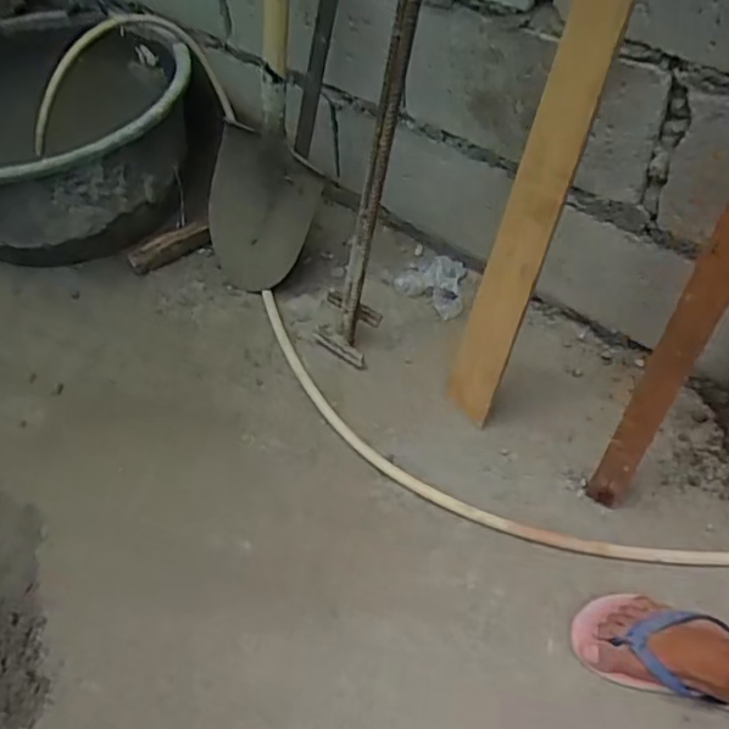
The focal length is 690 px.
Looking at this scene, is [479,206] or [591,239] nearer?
[591,239]

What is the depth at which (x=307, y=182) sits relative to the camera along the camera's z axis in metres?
1.244

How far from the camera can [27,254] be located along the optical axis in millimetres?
1480

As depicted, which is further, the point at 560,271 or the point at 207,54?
the point at 207,54

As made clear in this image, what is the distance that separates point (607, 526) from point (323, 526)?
393mm

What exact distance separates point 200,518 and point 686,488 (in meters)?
0.694

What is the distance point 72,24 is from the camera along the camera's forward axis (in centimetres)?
190.7

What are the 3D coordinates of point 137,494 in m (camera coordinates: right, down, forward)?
(-0.337, 0.192, 1.028)

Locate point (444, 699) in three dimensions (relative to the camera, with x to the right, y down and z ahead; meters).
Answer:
(0.095, 0.397, 0.827)

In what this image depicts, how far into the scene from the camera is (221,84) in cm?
159.8

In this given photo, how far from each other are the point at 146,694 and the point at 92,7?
6.089 feet

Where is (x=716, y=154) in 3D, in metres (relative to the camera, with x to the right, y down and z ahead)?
(0.424, -0.253, 0.824)

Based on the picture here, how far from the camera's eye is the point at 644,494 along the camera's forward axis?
0.981 metres

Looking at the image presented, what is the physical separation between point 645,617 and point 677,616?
0.118 ft

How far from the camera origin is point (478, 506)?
0.978 meters

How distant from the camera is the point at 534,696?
32.41 inches

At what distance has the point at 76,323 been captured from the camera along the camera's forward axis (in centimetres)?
132.4

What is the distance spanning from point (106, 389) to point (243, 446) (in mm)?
308

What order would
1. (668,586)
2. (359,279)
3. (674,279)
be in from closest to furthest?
(668,586) → (674,279) → (359,279)

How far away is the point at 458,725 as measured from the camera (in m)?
0.808

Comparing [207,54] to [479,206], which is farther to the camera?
[207,54]

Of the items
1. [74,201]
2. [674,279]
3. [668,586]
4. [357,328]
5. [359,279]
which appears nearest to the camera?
[668,586]

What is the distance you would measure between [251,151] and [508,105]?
491 millimetres
